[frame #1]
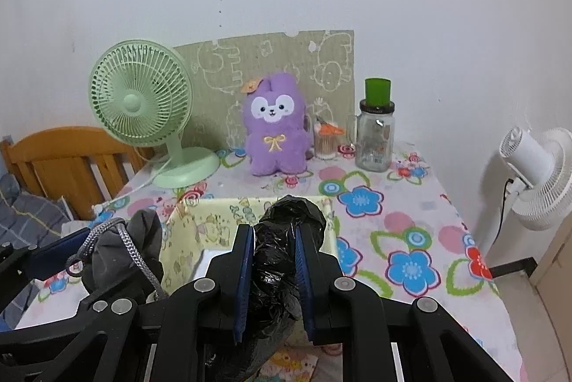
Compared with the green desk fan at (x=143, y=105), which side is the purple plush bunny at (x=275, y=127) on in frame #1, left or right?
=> Right.
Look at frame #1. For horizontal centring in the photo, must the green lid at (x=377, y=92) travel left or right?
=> Left.
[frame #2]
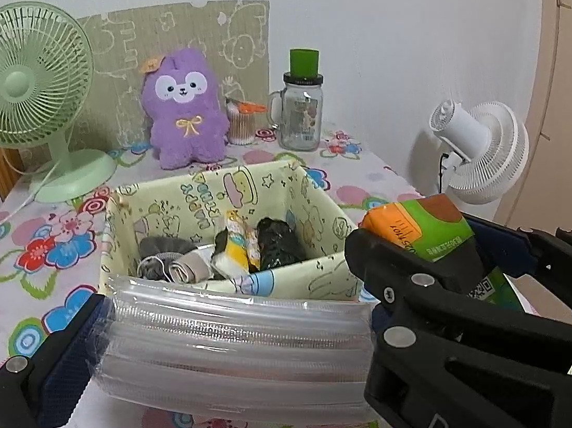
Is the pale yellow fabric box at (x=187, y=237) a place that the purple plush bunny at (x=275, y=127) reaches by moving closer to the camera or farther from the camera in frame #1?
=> Closer.
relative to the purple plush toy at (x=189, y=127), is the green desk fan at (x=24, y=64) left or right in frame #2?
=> Left.
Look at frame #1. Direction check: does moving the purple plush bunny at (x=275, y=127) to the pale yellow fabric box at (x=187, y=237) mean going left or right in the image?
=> Left.
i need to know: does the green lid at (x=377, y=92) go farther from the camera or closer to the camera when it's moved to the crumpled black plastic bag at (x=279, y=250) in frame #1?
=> Closer.
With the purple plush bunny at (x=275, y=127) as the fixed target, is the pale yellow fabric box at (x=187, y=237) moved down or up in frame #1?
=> Up.
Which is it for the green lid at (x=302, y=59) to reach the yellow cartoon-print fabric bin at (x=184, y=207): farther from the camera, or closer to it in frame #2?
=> Closer.
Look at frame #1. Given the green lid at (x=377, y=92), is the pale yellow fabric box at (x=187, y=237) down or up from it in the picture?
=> Down.
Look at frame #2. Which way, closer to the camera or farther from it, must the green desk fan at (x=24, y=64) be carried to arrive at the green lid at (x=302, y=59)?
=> Farther.
